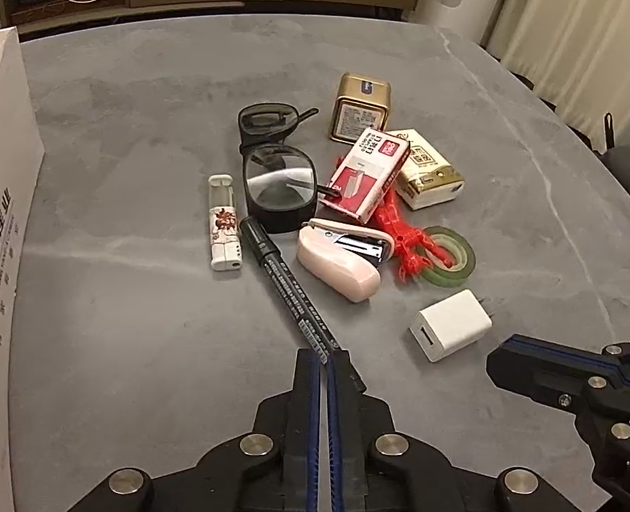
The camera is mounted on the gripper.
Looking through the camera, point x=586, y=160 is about 45.4 centimeters away.
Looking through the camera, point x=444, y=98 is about 46.5 centimeters away.
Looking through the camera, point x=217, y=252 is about 26.0 centimeters away.
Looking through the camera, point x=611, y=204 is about 40.5 centimeters away.
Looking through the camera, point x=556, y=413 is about 23.3 centimeters away.
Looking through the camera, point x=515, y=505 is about 5.8 centimeters away.
